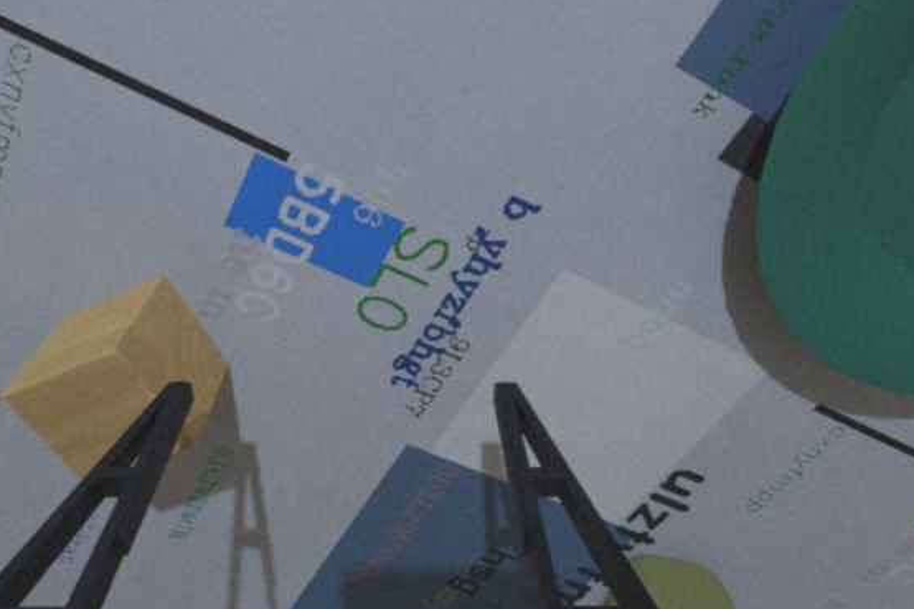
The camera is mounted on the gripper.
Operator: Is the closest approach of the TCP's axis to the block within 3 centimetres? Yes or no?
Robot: no
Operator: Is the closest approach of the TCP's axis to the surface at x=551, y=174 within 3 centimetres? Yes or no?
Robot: no
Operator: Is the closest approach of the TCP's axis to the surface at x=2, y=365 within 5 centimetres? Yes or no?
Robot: no
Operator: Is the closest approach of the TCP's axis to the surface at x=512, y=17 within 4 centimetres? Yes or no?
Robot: no
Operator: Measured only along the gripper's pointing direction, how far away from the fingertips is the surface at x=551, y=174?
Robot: 3.9 centimetres
